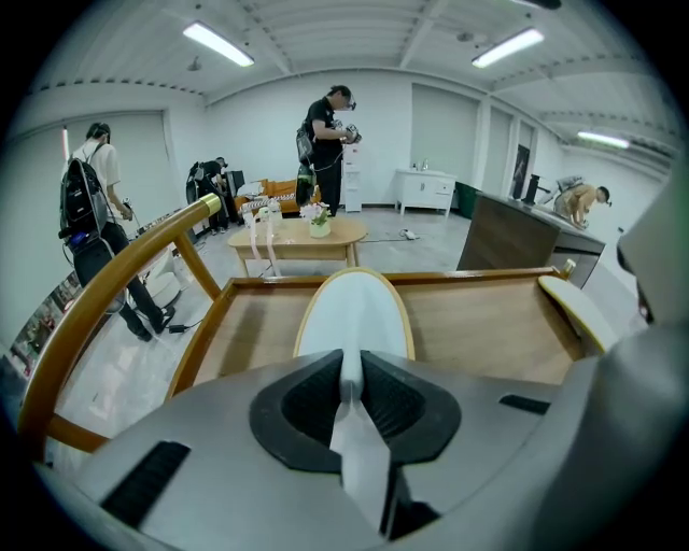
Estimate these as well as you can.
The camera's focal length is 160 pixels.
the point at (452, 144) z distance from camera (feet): 7.9
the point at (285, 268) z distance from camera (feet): 4.9
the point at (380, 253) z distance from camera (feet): 5.5
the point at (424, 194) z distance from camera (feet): 8.5
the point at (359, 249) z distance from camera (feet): 5.8
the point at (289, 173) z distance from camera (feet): 9.1
